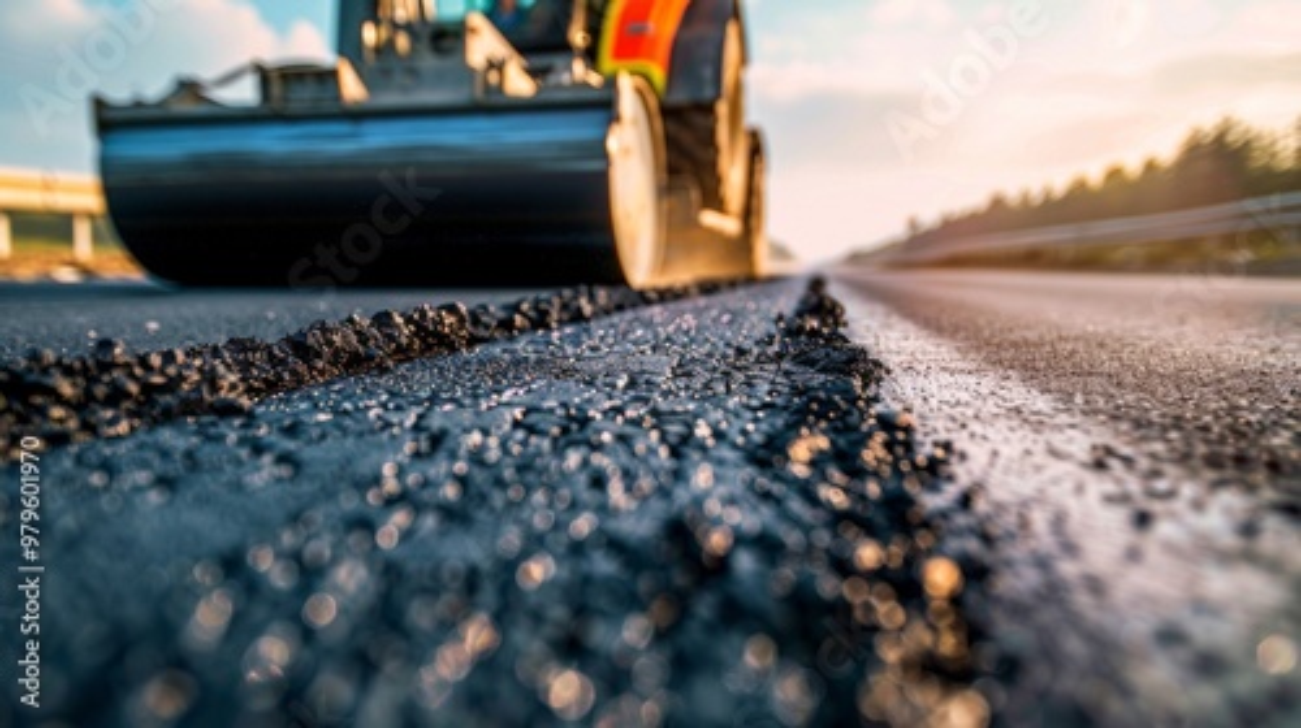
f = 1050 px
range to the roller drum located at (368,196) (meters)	4.2
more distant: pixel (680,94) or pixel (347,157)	pixel (680,94)
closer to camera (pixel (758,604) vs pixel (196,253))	pixel (758,604)
